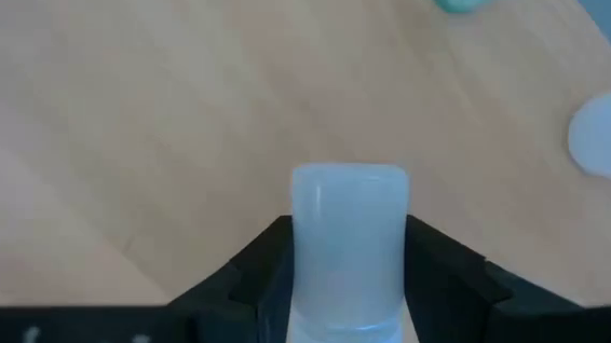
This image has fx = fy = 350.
the depth at the translucent medicine bottle located at (349, 246)?
(A) 9.0 cm (B) 4.6 cm (C) 2.4 cm
(A)
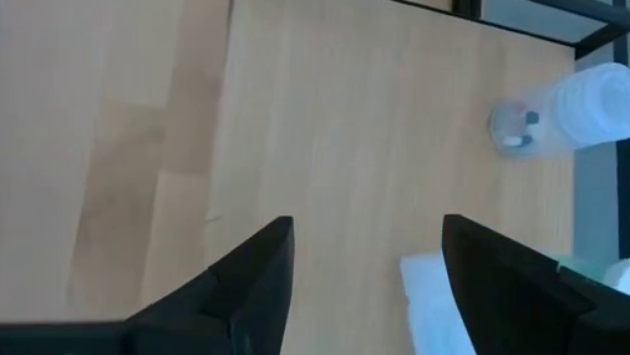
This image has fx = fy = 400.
the depth at the surface at (223, 292)?
(A) 9.5 cm (B) 6.7 cm
(B)
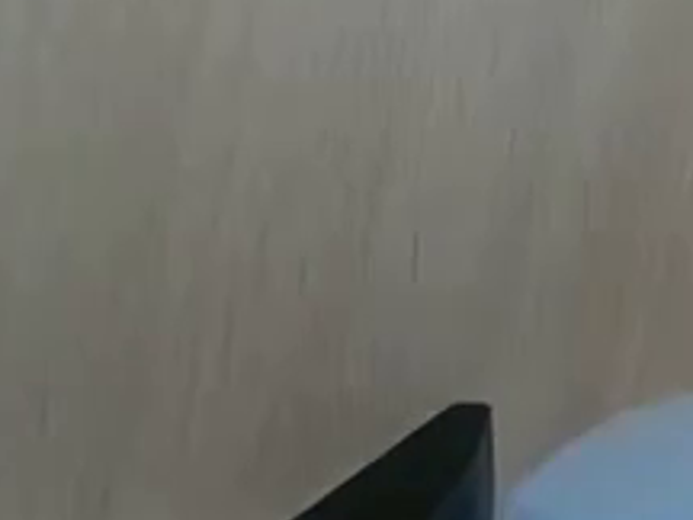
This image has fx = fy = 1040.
the depth at the surface at (482, 107)?
(A) 11.0 cm (B) 21.0 cm (C) 40.2 cm (D) 76.9 cm
(A)
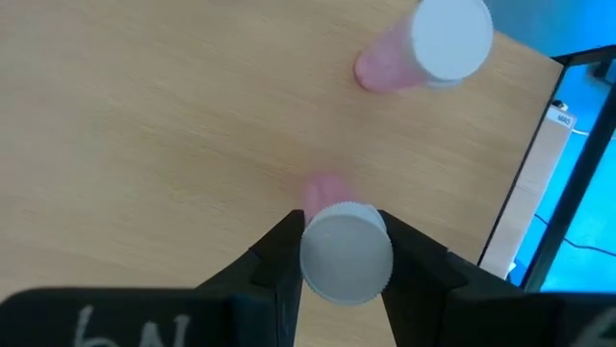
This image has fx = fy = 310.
the depth at the pink-bodied bottle located at (346, 253)?
(A) 4.1 cm (B) 2.9 cm (C) 5.8 cm (D) 8.3 cm
(D)
